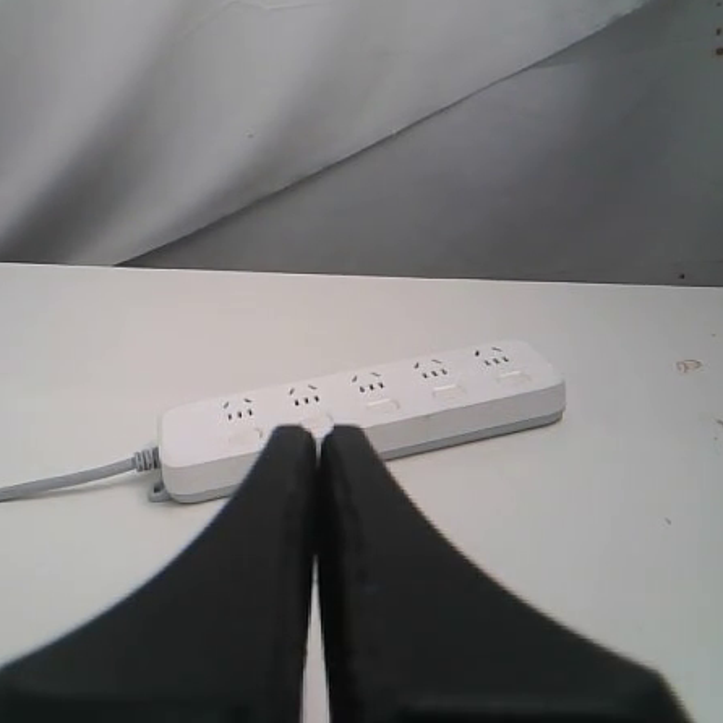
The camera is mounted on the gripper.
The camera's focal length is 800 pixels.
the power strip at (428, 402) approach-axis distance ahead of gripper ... 31.3cm
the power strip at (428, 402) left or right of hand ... right
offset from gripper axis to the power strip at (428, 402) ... right: 7.3cm; down: 14.4cm
